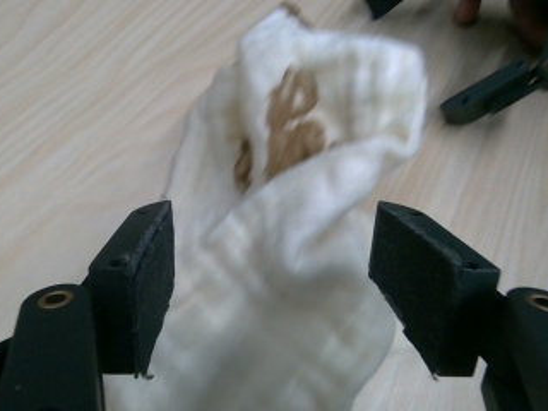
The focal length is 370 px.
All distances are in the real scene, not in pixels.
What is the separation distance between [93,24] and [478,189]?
0.766 ft

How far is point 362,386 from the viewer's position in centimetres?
13.9

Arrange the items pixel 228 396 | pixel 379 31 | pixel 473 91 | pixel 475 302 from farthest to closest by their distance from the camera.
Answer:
pixel 379 31 → pixel 473 91 → pixel 228 396 → pixel 475 302

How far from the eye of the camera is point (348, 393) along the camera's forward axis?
0.445 feet

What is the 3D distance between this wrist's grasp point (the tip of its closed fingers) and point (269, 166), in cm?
3.2

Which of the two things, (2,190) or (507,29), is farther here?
(507,29)

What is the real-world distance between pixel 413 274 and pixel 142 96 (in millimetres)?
163

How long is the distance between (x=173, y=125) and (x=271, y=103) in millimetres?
71

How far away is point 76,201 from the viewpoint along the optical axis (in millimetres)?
158

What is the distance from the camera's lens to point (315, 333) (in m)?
0.135

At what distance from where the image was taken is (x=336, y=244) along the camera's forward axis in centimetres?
12.7

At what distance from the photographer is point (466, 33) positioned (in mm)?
262

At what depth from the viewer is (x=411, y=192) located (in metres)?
0.192

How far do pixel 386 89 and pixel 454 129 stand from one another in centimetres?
10.8

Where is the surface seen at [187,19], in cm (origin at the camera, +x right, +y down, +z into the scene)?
(-5.4, -11.5, 22.6)

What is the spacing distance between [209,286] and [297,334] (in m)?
0.039

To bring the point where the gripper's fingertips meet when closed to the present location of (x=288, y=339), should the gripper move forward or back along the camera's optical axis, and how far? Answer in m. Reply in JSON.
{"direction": "forward", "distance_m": 0.023}

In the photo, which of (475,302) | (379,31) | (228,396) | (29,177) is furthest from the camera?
(379,31)

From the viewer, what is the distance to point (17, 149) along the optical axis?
164 millimetres

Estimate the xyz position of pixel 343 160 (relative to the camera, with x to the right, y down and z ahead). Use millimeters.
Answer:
(23, -15, 127)

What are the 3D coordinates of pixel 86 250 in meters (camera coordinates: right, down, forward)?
(-0.078, 0.019, 0.148)

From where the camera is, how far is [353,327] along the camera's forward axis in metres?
0.135

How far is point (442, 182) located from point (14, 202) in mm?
204

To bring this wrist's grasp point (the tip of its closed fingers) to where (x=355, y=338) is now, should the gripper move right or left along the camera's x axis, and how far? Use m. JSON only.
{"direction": "right", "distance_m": 0.029}

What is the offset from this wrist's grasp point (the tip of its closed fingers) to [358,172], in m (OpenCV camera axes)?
(0.028, -0.019, 0.012)

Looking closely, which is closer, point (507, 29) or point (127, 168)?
point (127, 168)

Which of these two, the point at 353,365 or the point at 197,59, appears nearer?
the point at 353,365
